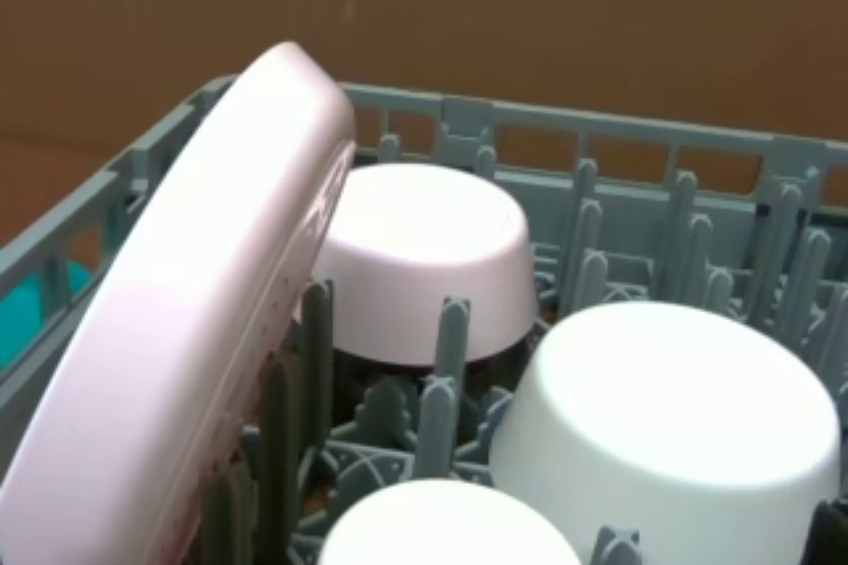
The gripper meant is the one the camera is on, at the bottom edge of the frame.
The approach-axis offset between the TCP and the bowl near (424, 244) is 244 mm.
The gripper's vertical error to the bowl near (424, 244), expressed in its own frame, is 81 mm down.
